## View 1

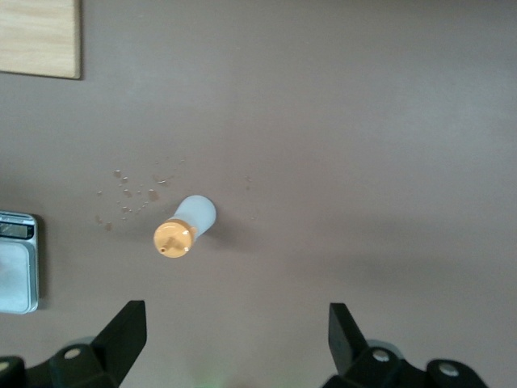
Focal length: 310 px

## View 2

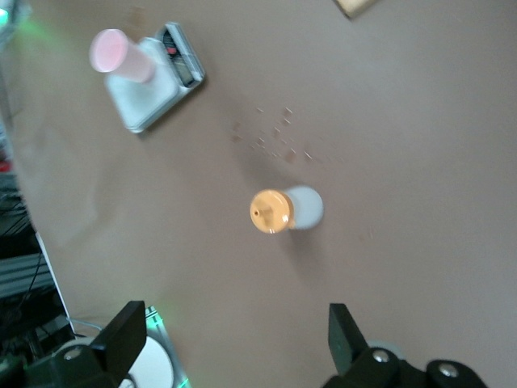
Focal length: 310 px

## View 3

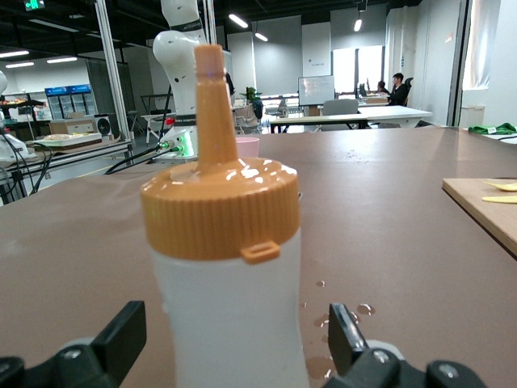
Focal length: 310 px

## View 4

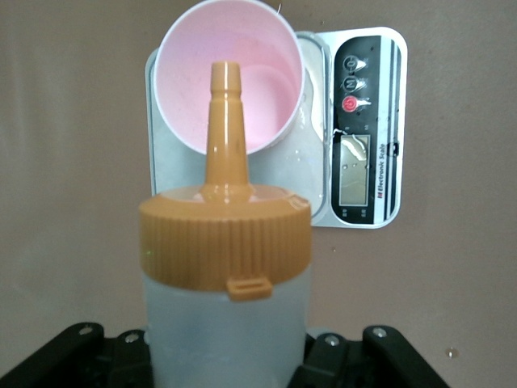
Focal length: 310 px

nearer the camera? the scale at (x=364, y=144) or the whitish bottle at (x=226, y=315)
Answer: the whitish bottle
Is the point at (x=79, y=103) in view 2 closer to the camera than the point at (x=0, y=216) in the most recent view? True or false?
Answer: false
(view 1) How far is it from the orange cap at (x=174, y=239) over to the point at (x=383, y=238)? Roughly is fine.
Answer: roughly 0.39 metres
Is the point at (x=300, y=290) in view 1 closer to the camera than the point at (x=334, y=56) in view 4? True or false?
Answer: false
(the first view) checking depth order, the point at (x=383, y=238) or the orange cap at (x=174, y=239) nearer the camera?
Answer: the orange cap at (x=174, y=239)
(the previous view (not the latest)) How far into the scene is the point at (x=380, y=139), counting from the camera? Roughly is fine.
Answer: roughly 1.25 metres
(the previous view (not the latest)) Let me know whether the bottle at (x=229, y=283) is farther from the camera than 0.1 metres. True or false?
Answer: false
